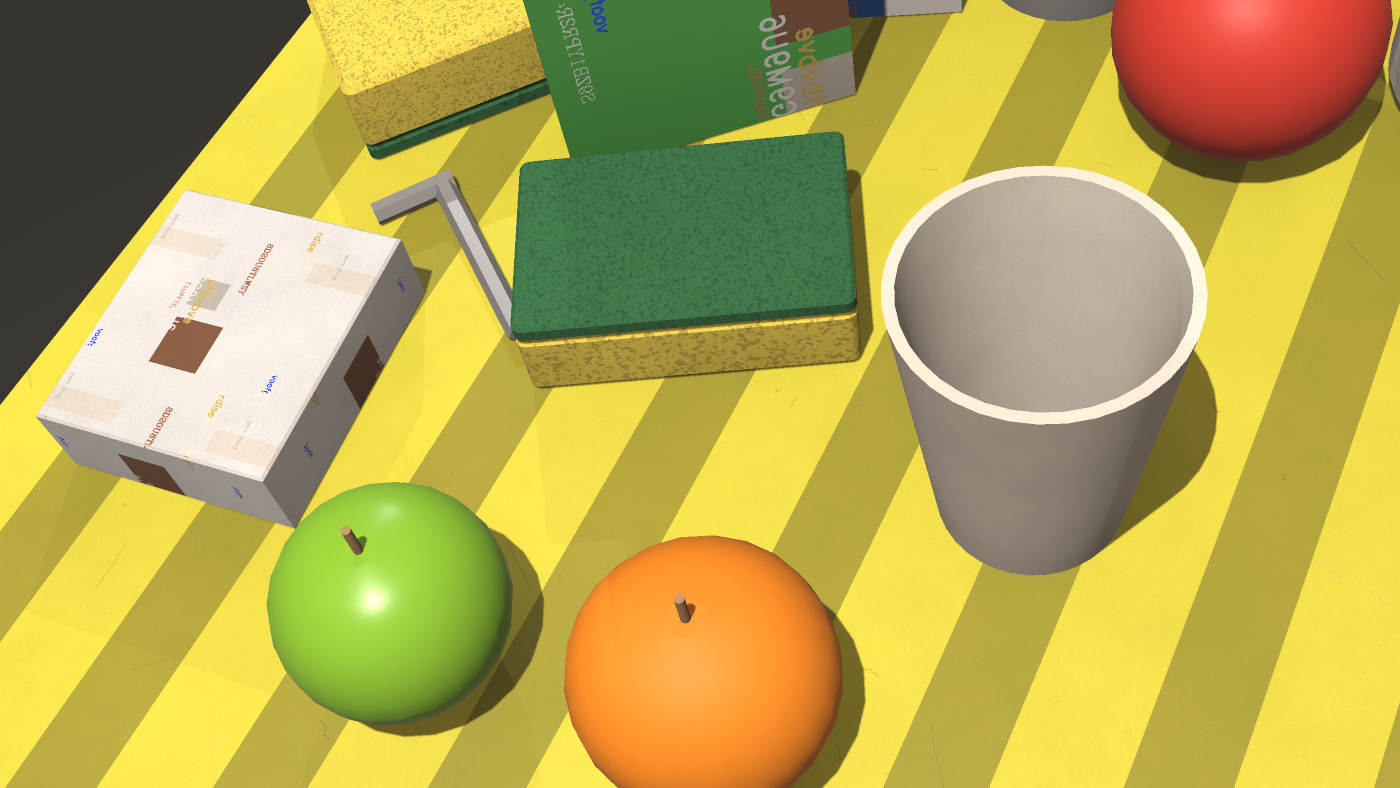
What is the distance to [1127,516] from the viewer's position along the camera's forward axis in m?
0.453

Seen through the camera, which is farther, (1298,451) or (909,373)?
(1298,451)

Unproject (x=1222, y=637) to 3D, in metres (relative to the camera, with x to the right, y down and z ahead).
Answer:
(0.132, 0.062, 0.431)

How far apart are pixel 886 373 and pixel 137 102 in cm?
127.2

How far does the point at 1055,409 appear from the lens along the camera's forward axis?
0.465m

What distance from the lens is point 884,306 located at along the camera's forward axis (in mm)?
387

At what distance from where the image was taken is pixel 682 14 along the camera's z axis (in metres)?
0.499

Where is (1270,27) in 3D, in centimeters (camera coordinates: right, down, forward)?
(15.3, -9.8, 45.7)

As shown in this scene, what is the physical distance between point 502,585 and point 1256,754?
0.189 meters

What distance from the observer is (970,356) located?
44.5 cm

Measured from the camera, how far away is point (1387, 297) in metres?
0.479

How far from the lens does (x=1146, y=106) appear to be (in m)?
0.489

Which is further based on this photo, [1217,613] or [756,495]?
[756,495]

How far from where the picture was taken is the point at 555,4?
0.484 metres

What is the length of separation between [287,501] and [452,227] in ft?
0.351

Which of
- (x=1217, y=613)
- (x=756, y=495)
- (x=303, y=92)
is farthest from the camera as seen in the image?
(x=303, y=92)

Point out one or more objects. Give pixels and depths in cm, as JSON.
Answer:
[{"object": "box", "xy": [236, 355], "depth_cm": 48.7}, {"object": "cup", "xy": [1039, 338], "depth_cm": 44.5}]

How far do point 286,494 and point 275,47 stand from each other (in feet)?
3.990
